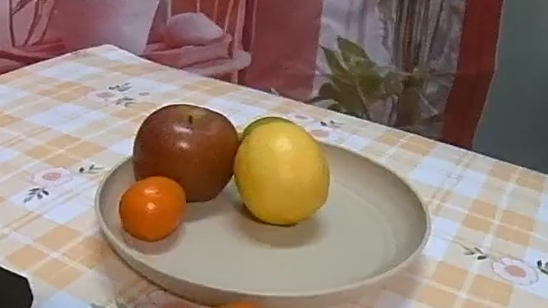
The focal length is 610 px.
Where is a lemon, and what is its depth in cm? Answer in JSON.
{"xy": [279, 173], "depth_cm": 34.7}
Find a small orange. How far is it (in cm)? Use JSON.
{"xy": [151, 206], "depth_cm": 33.9}
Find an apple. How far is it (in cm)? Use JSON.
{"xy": [188, 143], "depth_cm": 36.1}
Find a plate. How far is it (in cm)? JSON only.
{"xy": [370, 228], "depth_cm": 37.7}
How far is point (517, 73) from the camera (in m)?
1.46
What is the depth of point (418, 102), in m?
1.04
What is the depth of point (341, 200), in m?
0.40
